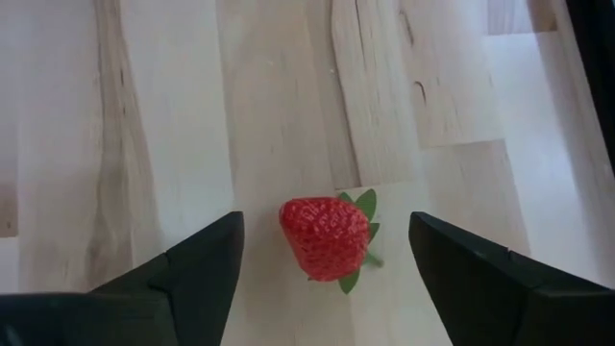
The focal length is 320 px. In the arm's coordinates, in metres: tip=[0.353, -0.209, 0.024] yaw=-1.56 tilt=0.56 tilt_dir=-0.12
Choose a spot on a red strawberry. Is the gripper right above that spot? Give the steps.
Red strawberry: at (325, 224)
Where the gripper would land: (335, 225)
Error right in the image ≈ -0.004 m
Error up in the image ≈ 0.000 m
Image right, in the arm's axes = (cos(yaw), sin(yaw)) = (cos(-1.56), sin(-1.56)) = (0.011, -1.000)
Image up, in the arm's axes = (-sin(yaw), cos(yaw)) = (1.000, 0.011)
Move = error right * image right + error up * image up = -0.004 * (0.011, -1.000) + 0.000 * (1.000, 0.011) = (0.000, 0.004) m
Target = tip + move = (0.353, -0.209) + (0.000, 0.004) = (0.353, -0.205) m
Distance to move = sqrt(0.000^2 + 0.004^2) = 0.004 m
Lined up (within 0.02 m)? 0.004 < 0.02, so yes
